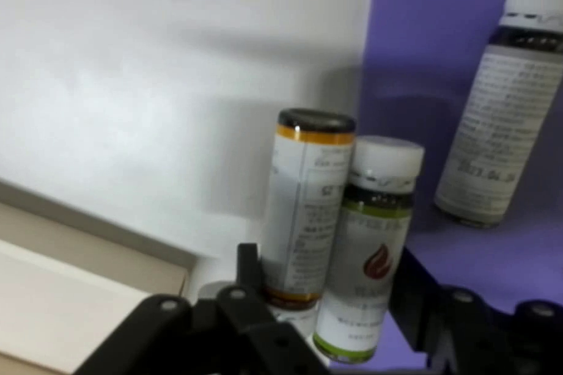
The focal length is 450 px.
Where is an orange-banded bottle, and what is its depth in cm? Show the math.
Position in the image: (307, 207)
Edge pixels: (265, 202), (338, 215)
Size in pixels = √((338 − 265)² + (215 − 202)²) = 74 px
Actual size ≈ 2.3 cm
Depth = focal length × actual size / size in pixels = 450 × 2.3 / 74 = 14.0 cm
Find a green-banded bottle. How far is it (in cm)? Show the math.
Position in the image: (368, 256)
Edge pixels: (333, 243), (399, 258)
Size in pixels = √((399 − 333)² + (258 − 243)²) = 68 px
Actual size ≈ 2.2 cm
Depth = focal length × actual size / size in pixels = 450 × 2.2 / 68 = 14.6 cm
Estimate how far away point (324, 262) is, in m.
0.149
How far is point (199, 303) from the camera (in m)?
0.127
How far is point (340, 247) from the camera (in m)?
0.149
